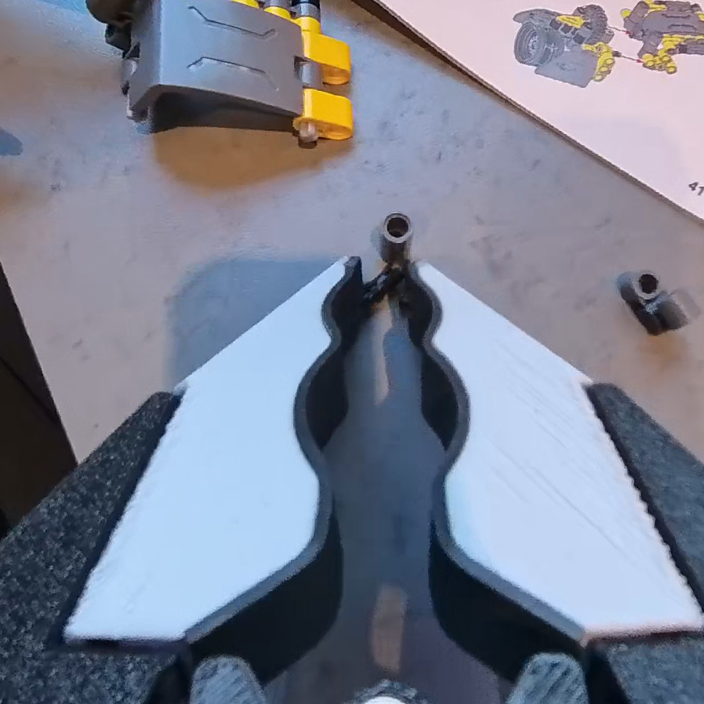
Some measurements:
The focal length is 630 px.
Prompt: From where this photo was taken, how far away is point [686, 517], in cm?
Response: roughly 7 centimetres

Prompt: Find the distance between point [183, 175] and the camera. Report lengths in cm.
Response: roughly 16 centimetres

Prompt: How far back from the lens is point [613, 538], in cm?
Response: roughly 7 centimetres

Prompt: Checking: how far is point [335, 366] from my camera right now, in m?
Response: roughly 0.10 metres

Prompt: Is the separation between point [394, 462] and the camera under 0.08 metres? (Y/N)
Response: N

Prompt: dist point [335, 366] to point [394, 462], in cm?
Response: roughly 5 centimetres

